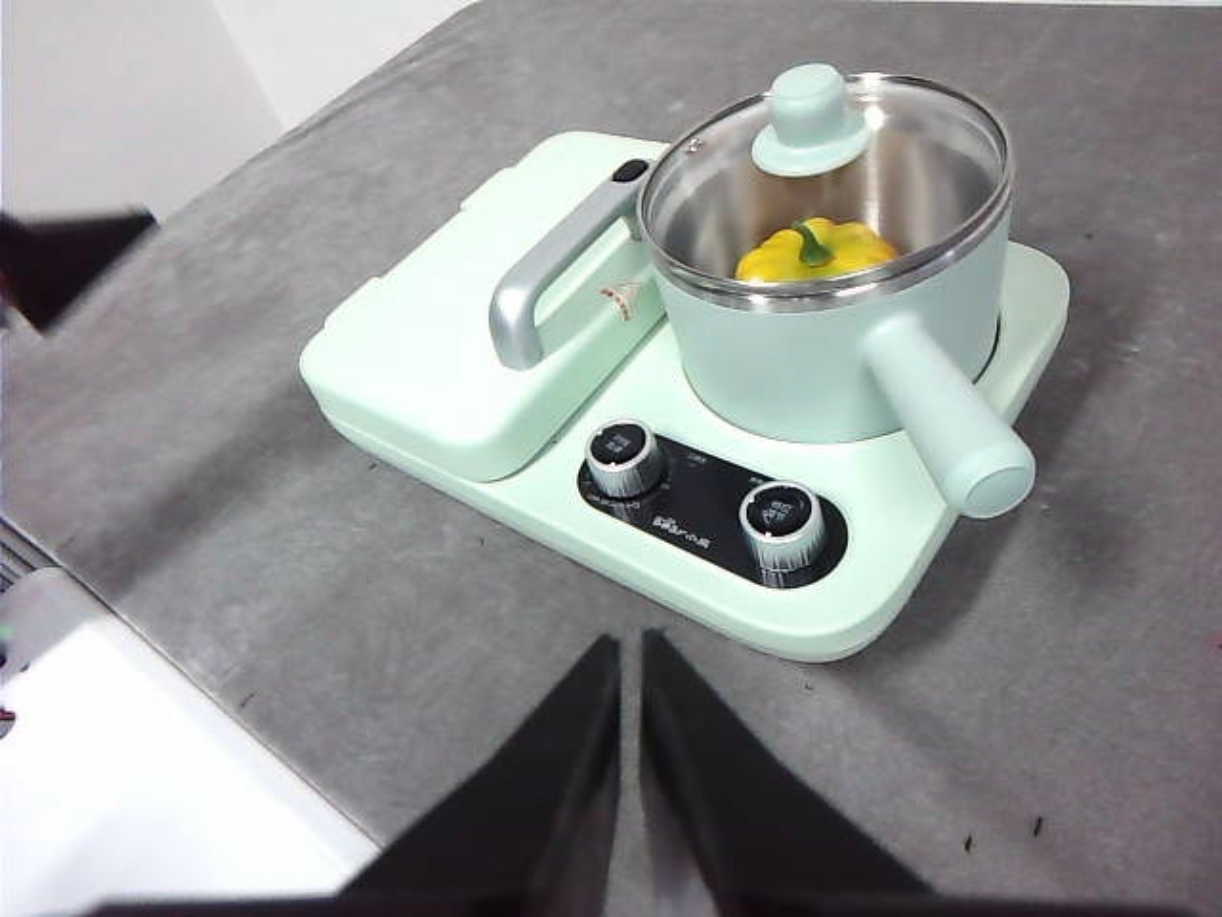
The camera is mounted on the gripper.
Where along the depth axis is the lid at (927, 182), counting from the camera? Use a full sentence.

From the lens, the lid at (927, 182) is about 39.0cm away.

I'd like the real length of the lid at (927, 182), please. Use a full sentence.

The longest side of the lid at (927, 182) is approximately 15.5cm.

